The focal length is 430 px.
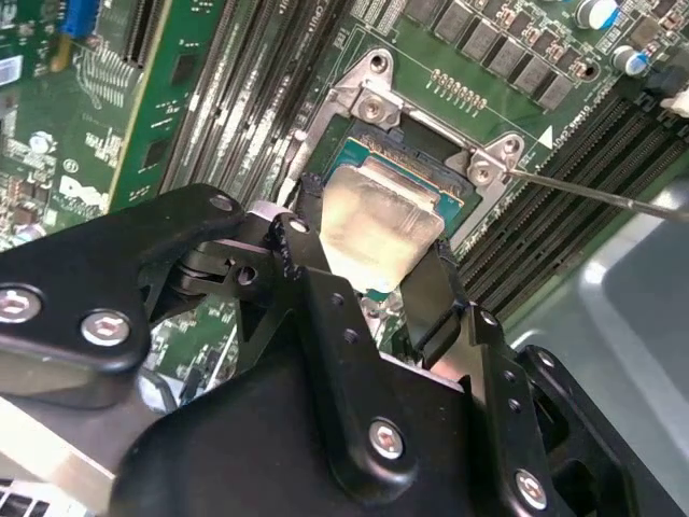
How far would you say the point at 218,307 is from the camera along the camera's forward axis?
0.200m

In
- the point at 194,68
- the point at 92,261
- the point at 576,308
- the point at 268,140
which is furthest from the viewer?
the point at 576,308

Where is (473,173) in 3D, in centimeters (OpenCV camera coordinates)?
(4.7, -2.9, 15.2)

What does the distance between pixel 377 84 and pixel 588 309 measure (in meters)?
0.123

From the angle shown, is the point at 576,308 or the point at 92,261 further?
the point at 576,308

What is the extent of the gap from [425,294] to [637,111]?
0.308 feet

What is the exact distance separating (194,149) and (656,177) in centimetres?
16.9

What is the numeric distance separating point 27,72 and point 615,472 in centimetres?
17.4

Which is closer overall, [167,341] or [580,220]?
[580,220]

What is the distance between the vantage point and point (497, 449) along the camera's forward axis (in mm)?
71

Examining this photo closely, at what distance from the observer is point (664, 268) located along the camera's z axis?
155 mm

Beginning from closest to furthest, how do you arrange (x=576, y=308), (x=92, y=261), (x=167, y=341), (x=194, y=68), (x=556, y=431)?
(x=92, y=261) → (x=556, y=431) → (x=194, y=68) → (x=576, y=308) → (x=167, y=341)

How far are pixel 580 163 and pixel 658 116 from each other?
26 mm

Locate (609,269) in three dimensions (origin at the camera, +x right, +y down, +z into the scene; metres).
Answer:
(0.110, 0.005, 0.174)

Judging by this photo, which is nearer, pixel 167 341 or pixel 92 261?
pixel 92 261

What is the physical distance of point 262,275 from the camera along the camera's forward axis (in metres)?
0.106

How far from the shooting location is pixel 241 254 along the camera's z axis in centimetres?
10.3

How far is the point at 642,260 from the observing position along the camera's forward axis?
164mm

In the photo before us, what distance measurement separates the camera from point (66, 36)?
0.127 meters

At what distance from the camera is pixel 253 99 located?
0.470ft

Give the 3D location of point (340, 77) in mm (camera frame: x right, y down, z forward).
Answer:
(-1, -59, 140)

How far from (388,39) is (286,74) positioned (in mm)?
34

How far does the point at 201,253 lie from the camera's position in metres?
0.098
